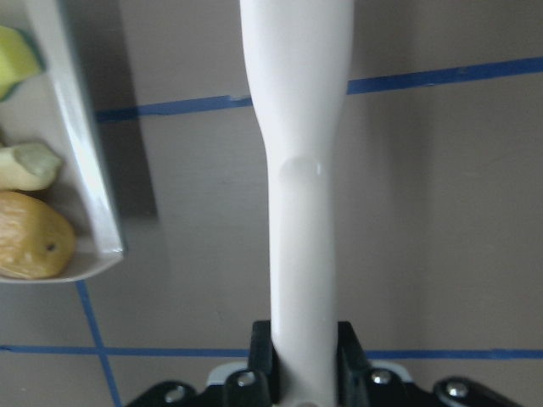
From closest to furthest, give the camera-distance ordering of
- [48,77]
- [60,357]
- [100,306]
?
[48,77]
[100,306]
[60,357]

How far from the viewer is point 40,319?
39.3 cm

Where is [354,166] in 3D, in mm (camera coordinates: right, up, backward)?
(62, 27, -313)

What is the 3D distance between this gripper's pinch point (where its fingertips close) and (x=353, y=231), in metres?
0.183

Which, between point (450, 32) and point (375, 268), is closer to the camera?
point (450, 32)

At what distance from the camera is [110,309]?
1.250 feet

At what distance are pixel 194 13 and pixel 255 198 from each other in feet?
0.486

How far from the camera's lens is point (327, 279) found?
0.133m

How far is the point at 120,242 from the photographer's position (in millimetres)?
334

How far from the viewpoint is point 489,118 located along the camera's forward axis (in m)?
0.292

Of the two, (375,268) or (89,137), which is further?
(375,268)

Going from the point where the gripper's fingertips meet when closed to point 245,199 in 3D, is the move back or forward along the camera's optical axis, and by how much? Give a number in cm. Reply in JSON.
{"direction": "forward", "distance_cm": 17.1}

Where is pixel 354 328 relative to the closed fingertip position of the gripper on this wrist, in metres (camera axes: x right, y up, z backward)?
(0.061, -0.059, -0.204)

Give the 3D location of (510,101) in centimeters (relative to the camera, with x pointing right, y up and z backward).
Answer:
(17.1, 7.3, -28.6)

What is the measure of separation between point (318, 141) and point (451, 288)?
0.268 meters

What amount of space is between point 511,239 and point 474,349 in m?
0.113

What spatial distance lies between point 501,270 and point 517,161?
0.310 ft

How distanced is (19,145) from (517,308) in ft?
1.434

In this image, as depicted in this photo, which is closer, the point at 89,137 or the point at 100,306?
the point at 89,137

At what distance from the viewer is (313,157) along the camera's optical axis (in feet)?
0.434

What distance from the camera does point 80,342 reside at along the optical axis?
398mm

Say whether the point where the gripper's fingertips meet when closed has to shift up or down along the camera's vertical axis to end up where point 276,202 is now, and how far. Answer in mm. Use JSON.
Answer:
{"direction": "up", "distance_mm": 60}

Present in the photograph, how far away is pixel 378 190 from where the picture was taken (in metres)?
0.317

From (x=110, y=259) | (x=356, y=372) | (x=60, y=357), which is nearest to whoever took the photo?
(x=356, y=372)

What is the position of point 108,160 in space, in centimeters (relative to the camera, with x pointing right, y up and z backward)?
(-14.2, 3.4, -33.0)

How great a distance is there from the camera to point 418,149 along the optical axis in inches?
11.96

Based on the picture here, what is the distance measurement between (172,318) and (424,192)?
25.7 cm
